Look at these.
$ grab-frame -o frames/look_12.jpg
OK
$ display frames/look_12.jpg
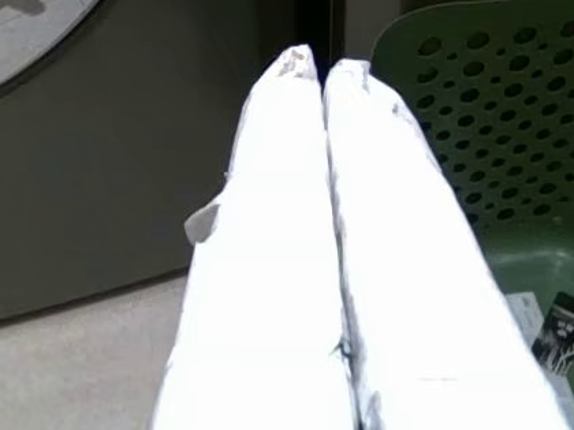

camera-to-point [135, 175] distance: 77.0 centimeters.
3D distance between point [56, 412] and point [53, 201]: 20.2 centimeters.
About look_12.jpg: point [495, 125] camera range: 80.1 centimeters.
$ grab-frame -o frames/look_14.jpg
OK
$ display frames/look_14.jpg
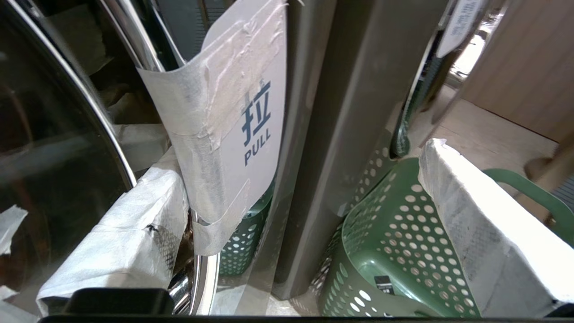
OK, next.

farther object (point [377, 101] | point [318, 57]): Point [377, 101].
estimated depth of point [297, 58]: 20.4 centimeters.
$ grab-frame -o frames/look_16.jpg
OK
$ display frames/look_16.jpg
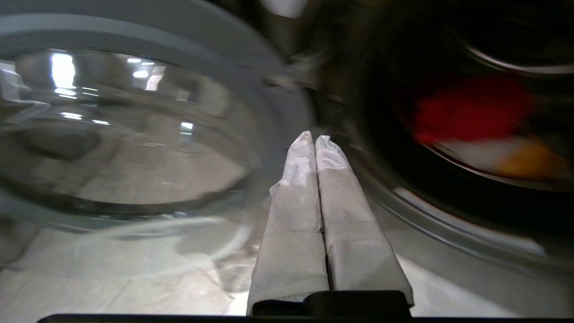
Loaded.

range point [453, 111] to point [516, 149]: 14.3 centimeters.
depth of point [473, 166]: 54.9 centimeters.
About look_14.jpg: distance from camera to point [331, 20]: 19.8 centimeters.
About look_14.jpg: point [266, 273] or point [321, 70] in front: Point [321, 70].
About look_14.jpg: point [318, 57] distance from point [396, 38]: 6.8 centimeters.
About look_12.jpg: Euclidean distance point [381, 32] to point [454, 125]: 12.2 centimeters.
